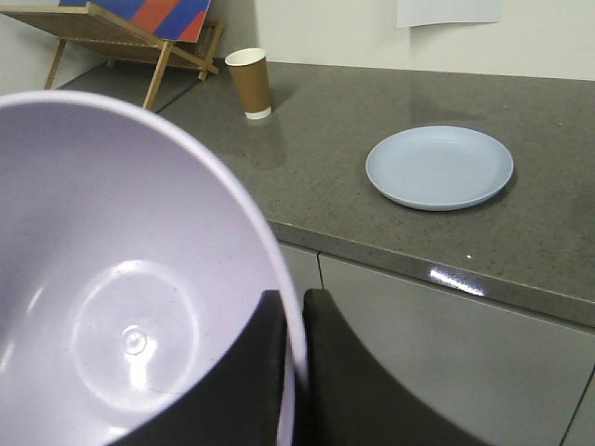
What horizontal direction, left or right, takes the cup at pixel 246,64 to the plate at pixel 437,167 in this picture?
[A] right [B] left
A
Is the width of the cup at pixel 246,64 greater than 1.5in?
[A] No [B] Yes
B
In the image, should the plate at pixel 437,167 move up or down to reach the cup at pixel 246,64?
[A] up [B] down
A
